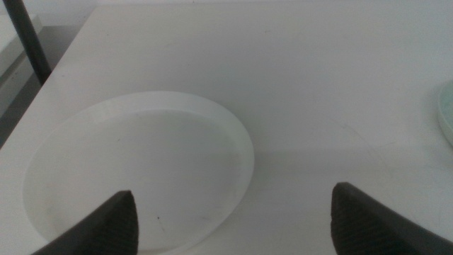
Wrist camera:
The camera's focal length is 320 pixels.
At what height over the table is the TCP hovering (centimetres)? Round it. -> 11
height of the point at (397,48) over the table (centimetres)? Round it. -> 0
